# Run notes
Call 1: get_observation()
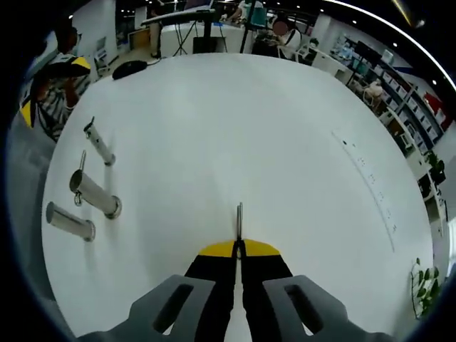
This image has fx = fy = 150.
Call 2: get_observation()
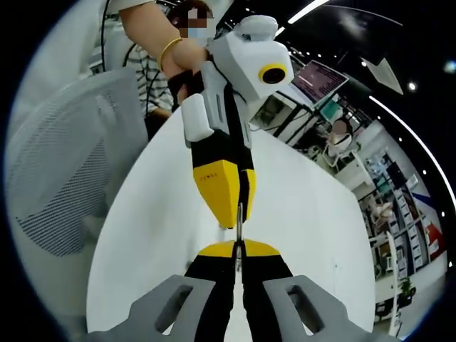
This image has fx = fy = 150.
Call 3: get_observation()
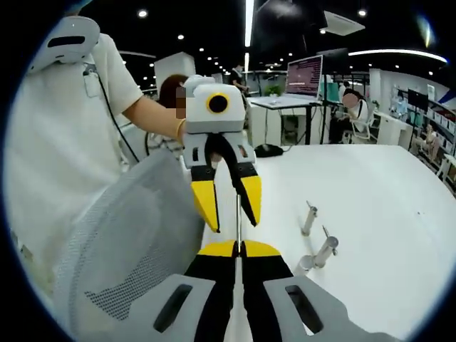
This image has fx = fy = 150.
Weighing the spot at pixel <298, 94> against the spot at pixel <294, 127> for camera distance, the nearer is the spot at pixel <298, 94>.
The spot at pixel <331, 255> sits 191 mm from the camera.
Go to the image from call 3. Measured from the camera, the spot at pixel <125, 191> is 194 mm away.
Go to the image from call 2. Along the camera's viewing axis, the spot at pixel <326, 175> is 686 mm out.
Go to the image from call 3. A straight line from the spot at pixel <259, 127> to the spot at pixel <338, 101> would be 1205 mm long.
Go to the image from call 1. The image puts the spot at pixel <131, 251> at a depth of 107 mm.
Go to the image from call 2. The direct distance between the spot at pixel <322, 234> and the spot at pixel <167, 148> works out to 490 mm.
